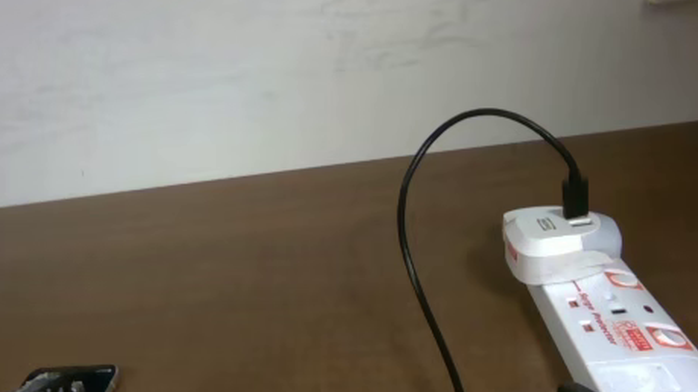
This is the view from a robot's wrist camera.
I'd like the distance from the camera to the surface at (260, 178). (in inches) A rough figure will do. Around 25 inches.
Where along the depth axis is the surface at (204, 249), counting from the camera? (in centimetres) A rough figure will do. It's roughly 48 centimetres from the lens.
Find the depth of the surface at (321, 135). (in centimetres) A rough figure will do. Estimated at 61 centimetres.
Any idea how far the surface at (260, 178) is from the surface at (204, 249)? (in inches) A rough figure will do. That's roughly 6 inches.
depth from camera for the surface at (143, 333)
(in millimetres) It's about 378 millimetres away.
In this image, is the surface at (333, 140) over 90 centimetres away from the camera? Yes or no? No
